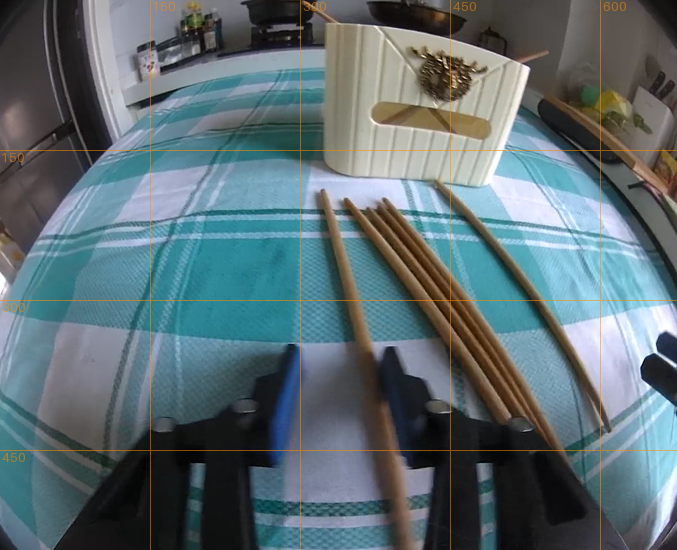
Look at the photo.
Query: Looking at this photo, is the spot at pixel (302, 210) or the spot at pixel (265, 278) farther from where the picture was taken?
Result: The spot at pixel (302, 210)
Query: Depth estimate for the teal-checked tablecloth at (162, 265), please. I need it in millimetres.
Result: 156 mm
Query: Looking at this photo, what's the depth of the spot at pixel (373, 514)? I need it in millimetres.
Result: 81 mm
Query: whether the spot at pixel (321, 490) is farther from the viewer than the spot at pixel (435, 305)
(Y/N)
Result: N
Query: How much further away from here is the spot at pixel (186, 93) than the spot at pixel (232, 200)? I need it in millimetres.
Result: 252 mm
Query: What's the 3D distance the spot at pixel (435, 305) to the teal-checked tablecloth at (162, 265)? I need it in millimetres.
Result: 169 mm
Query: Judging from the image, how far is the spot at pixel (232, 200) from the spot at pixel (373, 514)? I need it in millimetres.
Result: 216 mm
